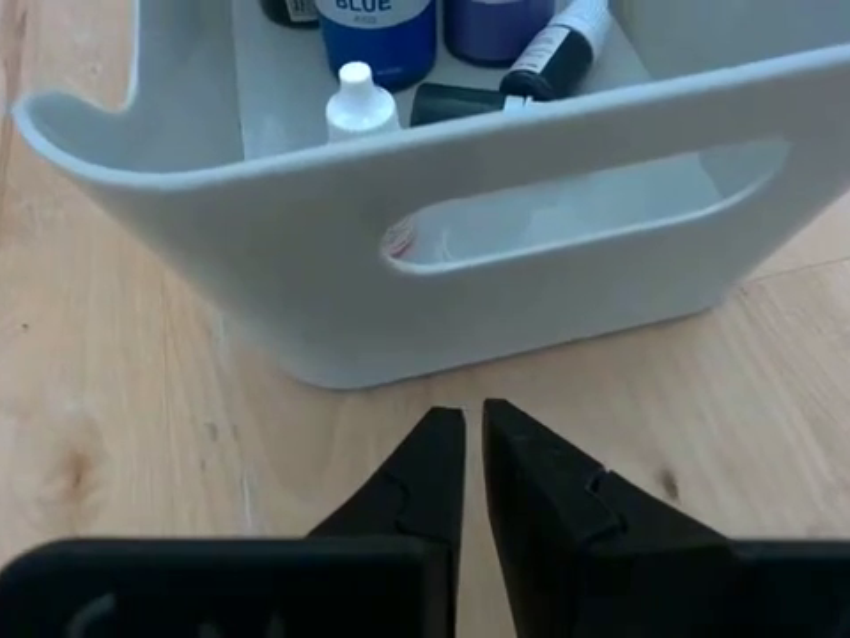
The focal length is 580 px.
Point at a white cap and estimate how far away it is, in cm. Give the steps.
Location: (362, 108)
Edges: (327, 104), (388, 93)
Span in pixels = sqrt((388 - 327)^2 + (104 - 93)^2) = 62 px
Physical span: about 1.3 cm
Distance = focal length * physical span / span in pixels = 580 * 1.3 / 62 = 12.2 cm
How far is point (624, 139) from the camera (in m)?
0.070
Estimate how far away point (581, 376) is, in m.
0.134
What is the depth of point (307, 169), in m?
0.064
